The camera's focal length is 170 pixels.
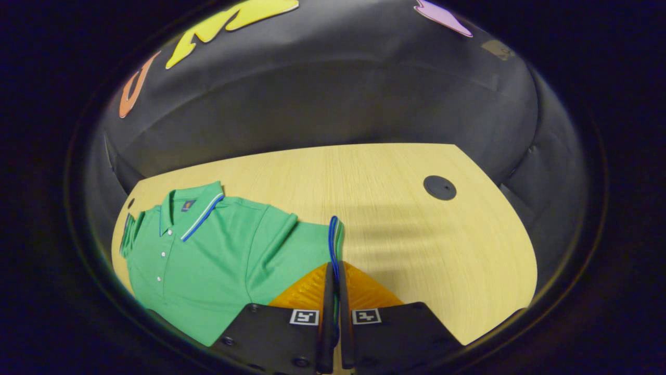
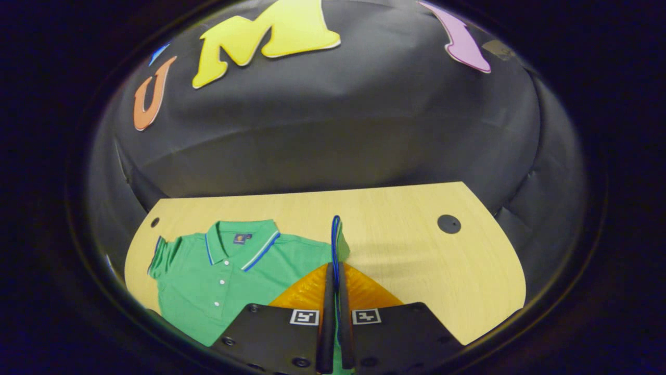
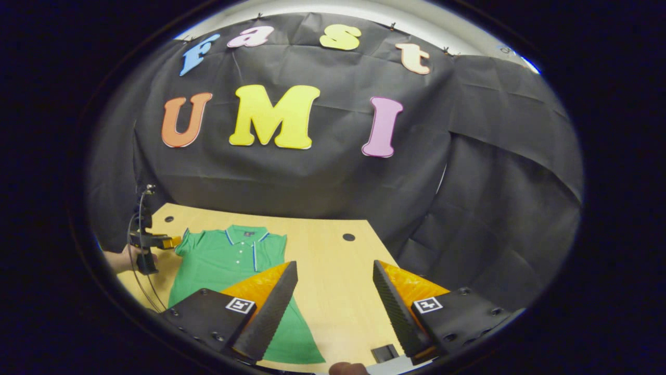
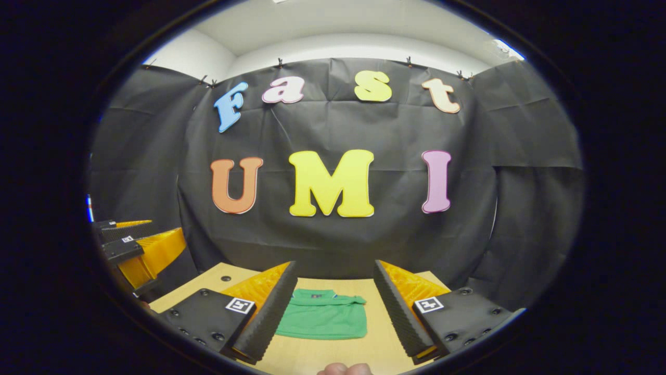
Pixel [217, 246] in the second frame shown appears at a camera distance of 25.5 cm.
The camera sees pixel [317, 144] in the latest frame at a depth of 69.5 cm.
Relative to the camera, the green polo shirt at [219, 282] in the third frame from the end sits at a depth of 19.2 cm.
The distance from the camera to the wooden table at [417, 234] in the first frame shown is 16.1 cm.
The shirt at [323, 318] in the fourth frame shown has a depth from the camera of 39.5 cm.
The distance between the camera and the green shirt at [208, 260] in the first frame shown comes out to 13.8 cm.
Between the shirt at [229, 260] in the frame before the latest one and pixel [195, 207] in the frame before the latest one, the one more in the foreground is the shirt at [229, 260] in the frame before the latest one.
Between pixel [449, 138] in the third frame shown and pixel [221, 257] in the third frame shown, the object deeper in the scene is pixel [449, 138] in the third frame shown.
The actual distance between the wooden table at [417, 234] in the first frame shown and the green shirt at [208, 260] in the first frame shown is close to 24.0 cm.
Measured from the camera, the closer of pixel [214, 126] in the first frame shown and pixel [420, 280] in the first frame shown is pixel [420, 280] in the first frame shown.
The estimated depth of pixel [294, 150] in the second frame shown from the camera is 33.7 cm.
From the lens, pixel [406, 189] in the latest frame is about 65.7 cm away.
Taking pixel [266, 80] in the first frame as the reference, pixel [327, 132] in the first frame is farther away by 10.0 cm.
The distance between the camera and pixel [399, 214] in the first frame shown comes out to 18.3 cm.
